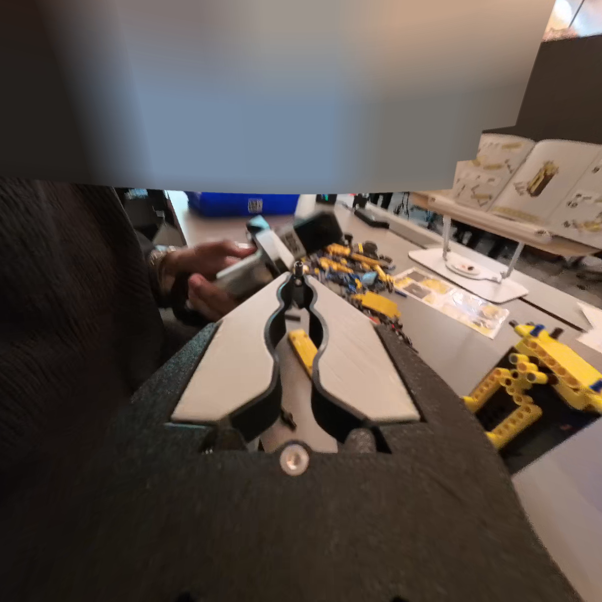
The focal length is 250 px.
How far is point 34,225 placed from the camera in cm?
15.9

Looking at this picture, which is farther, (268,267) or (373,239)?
(373,239)

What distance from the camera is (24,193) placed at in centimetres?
15.5

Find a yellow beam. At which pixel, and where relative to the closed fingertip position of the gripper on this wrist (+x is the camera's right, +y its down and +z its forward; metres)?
(303,345), offset (0.002, 0.068, 0.150)

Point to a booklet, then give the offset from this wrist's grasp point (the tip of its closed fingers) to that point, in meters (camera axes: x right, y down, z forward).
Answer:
(537,182), offset (0.384, -0.178, 0.258)

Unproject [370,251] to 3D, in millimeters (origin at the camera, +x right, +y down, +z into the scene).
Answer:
(157, -112, 573)

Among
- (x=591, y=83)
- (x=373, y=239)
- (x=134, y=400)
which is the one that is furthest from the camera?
(x=373, y=239)

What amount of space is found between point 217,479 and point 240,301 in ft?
0.716

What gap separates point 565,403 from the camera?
16.3 cm

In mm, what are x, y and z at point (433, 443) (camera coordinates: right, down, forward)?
(31, 33, 59)

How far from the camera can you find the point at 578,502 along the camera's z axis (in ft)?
0.697

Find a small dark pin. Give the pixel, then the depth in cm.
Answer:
(297, 268), 14.5 cm

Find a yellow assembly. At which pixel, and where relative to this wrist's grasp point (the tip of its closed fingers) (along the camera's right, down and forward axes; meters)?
[537, 368], offset (0.170, 0.063, 0.029)

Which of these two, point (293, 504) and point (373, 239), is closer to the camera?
point (293, 504)

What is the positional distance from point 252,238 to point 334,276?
0.759 feet

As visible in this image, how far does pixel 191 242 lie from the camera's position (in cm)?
50.5

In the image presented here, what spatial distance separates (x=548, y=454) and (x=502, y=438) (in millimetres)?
108

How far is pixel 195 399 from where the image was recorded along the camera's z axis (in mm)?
68

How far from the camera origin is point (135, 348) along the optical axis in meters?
0.240

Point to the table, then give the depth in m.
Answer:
(440, 329), 0.388 m

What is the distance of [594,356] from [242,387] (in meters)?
0.573

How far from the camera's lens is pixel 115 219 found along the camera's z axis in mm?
233
